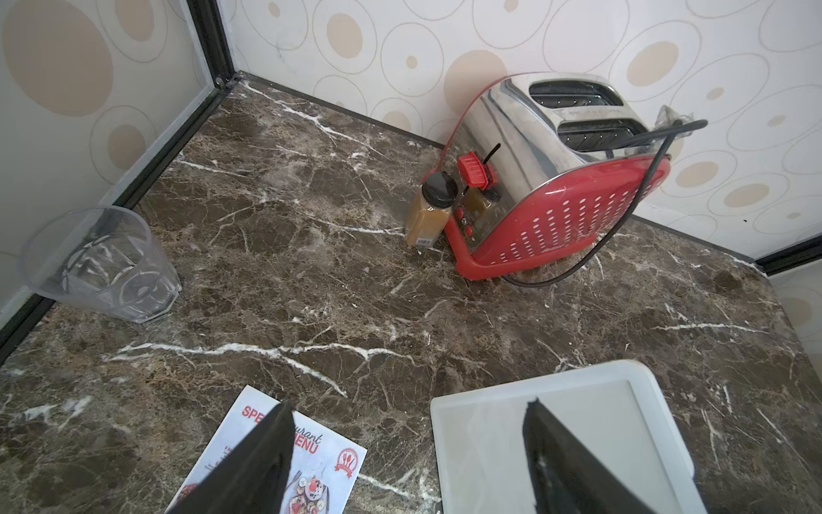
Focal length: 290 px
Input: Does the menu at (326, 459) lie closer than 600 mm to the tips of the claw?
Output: Yep.
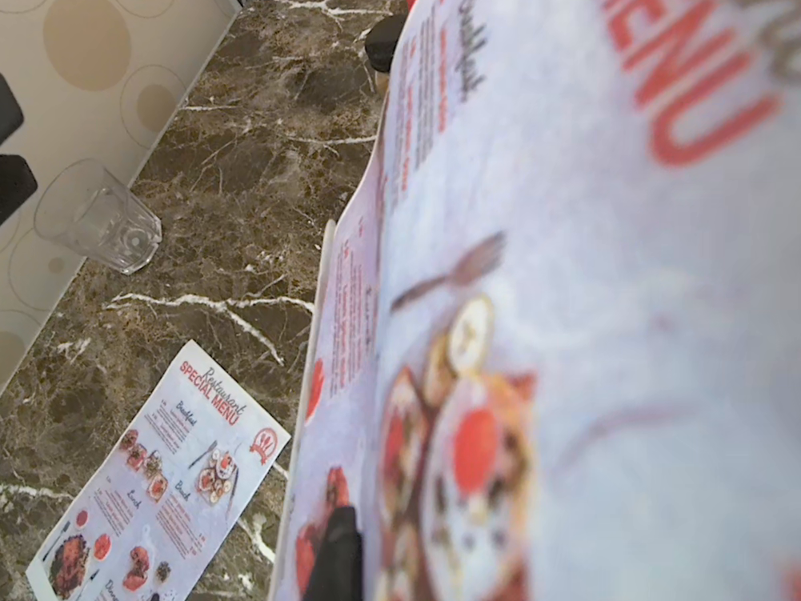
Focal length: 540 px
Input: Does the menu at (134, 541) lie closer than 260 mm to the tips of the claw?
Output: Nope.
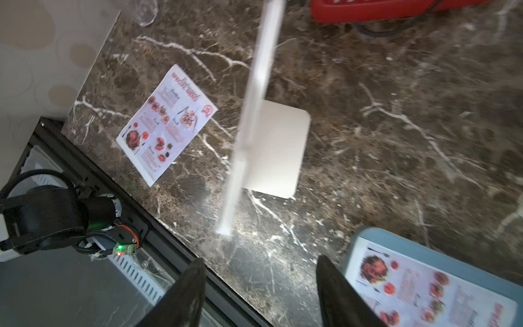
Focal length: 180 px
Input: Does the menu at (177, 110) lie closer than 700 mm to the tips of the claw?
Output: Yep.
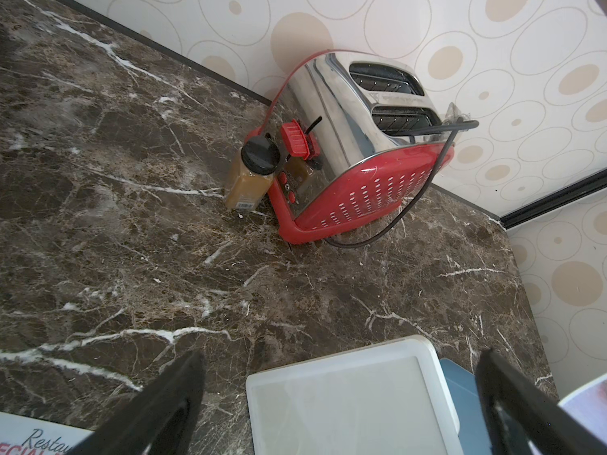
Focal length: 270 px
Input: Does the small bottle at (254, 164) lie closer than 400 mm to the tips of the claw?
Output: Yep.
